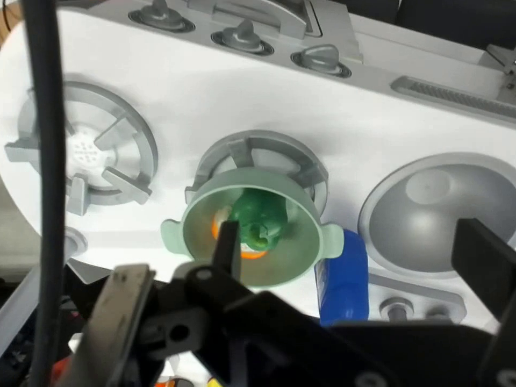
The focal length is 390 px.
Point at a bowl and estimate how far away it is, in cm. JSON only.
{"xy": [303, 241], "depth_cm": 36.2}
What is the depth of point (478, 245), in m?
0.142
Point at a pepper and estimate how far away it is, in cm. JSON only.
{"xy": [262, 214], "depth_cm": 29.9}
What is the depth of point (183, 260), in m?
0.467
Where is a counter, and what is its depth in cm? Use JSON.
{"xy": [165, 64], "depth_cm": 32.9}
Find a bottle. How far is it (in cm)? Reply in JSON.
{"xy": [342, 285], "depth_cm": 36.5}
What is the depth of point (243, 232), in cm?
29.8
